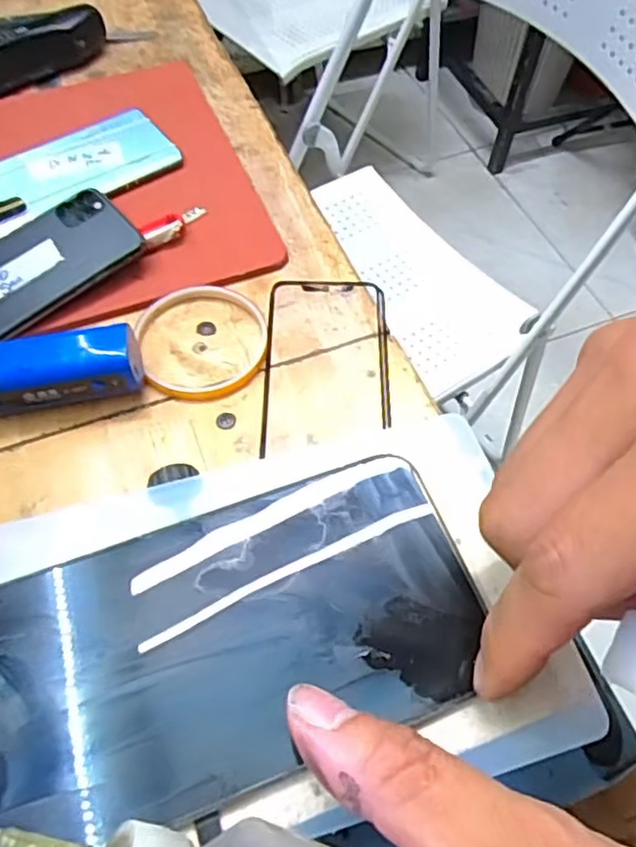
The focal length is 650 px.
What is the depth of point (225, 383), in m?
0.402
